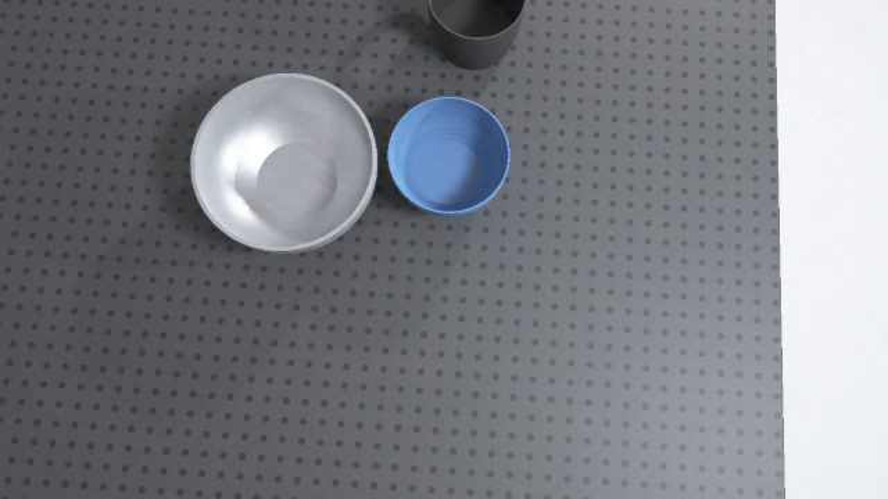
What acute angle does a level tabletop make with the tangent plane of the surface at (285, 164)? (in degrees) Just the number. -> 0
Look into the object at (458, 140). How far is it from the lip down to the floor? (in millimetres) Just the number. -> 52
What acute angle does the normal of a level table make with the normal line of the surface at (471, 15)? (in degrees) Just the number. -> 0
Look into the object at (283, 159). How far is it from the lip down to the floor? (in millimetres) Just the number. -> 59
